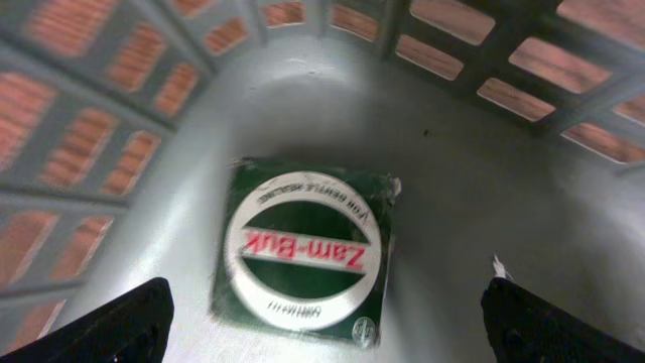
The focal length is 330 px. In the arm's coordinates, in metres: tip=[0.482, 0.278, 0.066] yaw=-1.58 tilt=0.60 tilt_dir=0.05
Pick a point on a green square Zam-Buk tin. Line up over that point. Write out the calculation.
Green square Zam-Buk tin: at (302, 251)
Where the gripper would land: (324, 287)
Error right in the image: about -0.008 m
Error up in the image: about 0.012 m
Image right, in the arm's axes = (cos(yaw), sin(yaw)) = (cos(-1.58), sin(-1.58)) = (-0.009, -1.000)
Image up, in the arm's axes = (-sin(yaw), cos(yaw)) = (1.000, -0.009)
Move = error right * image right + error up * image up = -0.008 * (-0.009, -1.000) + 0.012 * (1.000, -0.009) = (0.012, 0.008) m
New position = tip + move = (0.482, 0.278) + (0.012, 0.008) = (0.494, 0.286) m
Distance to move = sqrt(0.012^2 + 0.008^2) = 0.014 m
Already lined up (within 0.02 m)? 0.014 < 0.02, so yes
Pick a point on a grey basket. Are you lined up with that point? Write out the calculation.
Grey basket: at (186, 214)
Where the gripper would land: (324, 287)
Error right in the image: about -0.059 m
Error up in the image: about 0.025 m
Image right, in the arm's axes = (cos(yaw), sin(yaw)) = (cos(-1.58), sin(-1.58)) = (-0.009, -1.000)
Image up, in the arm's axes = (-sin(yaw), cos(yaw)) = (1.000, -0.009)
Move = error right * image right + error up * image up = -0.059 * (-0.009, -1.000) + 0.025 * (1.000, -0.009) = (0.026, 0.059) m
New position = tip + move = (0.482, 0.278) + (0.026, 0.059) = (0.508, 0.337) m
Distance to move = sqrt(0.026^2 + 0.059^2) = 0.064 m
Lined up (within 0.02 m)? 0.064 >= 0.02, so no
